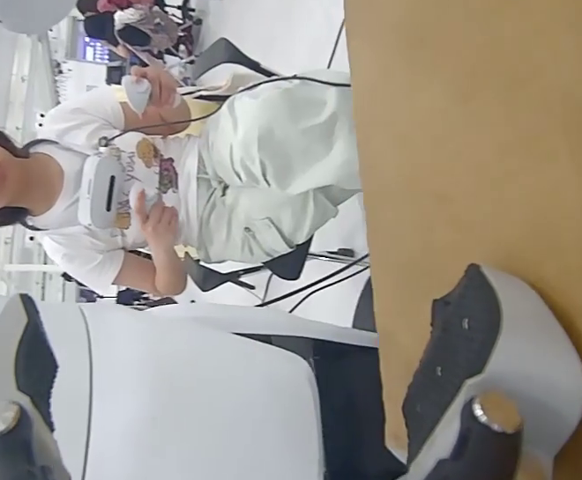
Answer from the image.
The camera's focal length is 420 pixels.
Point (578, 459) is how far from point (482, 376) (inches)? 1.5 in.
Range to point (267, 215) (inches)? 33.4 in.
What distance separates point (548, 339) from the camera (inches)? 3.3 in.
